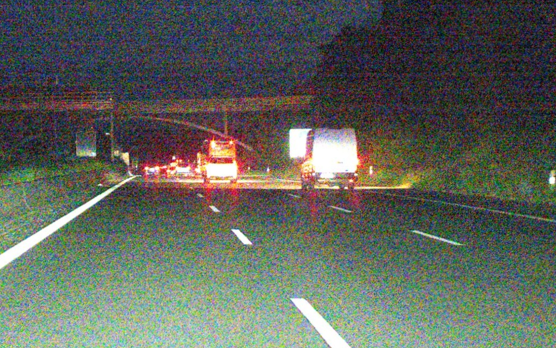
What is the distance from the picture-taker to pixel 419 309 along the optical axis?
18.7 metres

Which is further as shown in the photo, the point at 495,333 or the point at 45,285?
the point at 45,285

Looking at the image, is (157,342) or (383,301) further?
(383,301)

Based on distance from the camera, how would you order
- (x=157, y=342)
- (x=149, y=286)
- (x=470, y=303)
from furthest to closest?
(x=149, y=286), (x=470, y=303), (x=157, y=342)

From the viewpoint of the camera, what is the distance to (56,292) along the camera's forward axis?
2075cm

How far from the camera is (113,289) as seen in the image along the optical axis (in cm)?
2102

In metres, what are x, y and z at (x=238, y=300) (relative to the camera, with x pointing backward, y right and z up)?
(-19.68, -0.42, -1.32)

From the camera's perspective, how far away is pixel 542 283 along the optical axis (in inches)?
887

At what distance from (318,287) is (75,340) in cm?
658

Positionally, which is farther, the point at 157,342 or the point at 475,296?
the point at 475,296

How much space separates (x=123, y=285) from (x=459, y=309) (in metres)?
4.83

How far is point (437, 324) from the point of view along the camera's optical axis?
17.1m

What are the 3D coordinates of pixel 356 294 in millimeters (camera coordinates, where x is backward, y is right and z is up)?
(-20561, 863, -1316)

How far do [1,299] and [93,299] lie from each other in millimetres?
984

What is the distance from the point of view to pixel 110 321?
1723cm

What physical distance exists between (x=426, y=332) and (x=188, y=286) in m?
5.91

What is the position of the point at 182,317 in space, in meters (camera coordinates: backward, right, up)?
(-17.62, -0.91, -1.34)

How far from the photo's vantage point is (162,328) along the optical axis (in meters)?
16.6

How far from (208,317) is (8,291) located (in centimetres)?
404

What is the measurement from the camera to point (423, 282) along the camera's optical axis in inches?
889

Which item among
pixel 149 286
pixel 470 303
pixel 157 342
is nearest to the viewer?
pixel 157 342

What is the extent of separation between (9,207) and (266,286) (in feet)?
56.9

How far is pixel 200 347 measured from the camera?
14.9 metres
